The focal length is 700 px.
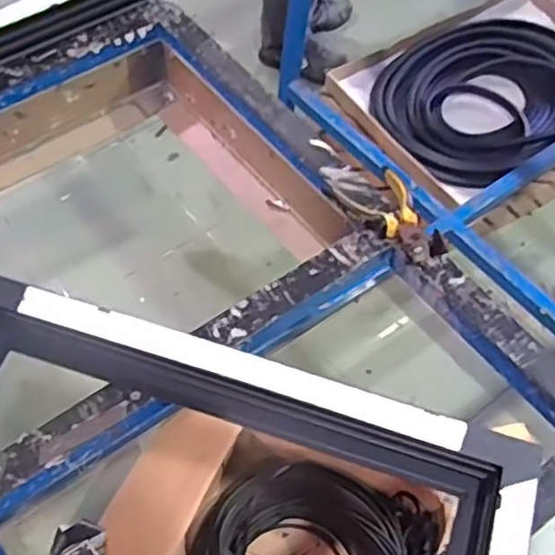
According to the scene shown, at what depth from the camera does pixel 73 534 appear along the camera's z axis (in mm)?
651

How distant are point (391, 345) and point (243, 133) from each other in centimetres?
79.4

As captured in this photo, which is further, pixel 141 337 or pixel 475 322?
pixel 475 322

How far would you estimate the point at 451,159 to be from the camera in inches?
77.36

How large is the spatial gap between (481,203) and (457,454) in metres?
1.223

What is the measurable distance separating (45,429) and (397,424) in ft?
1.154

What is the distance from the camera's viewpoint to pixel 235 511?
1343 millimetres

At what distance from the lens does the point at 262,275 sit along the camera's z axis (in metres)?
1.938

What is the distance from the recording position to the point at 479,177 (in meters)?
1.881

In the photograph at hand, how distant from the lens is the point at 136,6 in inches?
42.80

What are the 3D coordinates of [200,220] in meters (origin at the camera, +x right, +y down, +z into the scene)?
(-0.215, -0.142, 1.967)

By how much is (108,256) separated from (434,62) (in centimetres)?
111.9

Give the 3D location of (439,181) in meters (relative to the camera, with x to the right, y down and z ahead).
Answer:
(0.410, -0.230, 1.905)

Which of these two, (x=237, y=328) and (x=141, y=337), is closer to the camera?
(x=141, y=337)

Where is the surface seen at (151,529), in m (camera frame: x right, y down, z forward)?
(-0.231, 0.460, 1.216)

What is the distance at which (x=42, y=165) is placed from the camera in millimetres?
1072

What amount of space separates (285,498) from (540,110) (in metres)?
1.398

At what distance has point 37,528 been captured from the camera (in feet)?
4.656

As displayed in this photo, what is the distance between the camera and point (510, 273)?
1.688 metres

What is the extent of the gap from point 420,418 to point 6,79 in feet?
2.326
